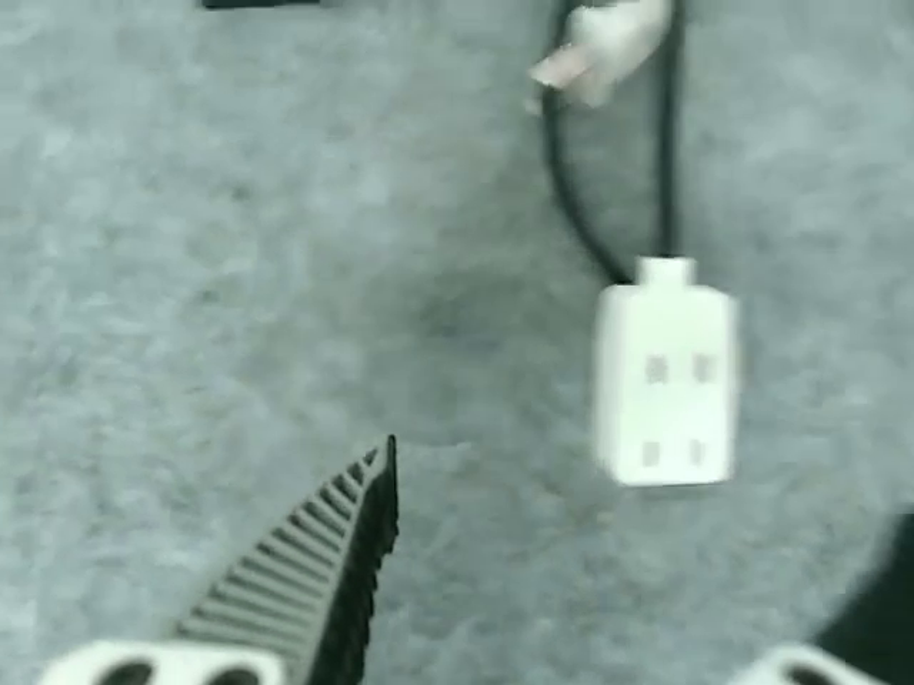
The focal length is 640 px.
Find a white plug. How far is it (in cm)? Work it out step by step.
Position in the image: (667, 364)
Edges: (665, 259), (665, 484)
Size in pixels = 484 - 259 = 225 px
Real size ~ 5.7 cm
Depth = focal length * real size / size in pixels = 640 * 5.7 / 225 = 16.2 cm
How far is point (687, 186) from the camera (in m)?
0.178
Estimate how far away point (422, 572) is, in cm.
17.4
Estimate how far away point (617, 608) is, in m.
0.185
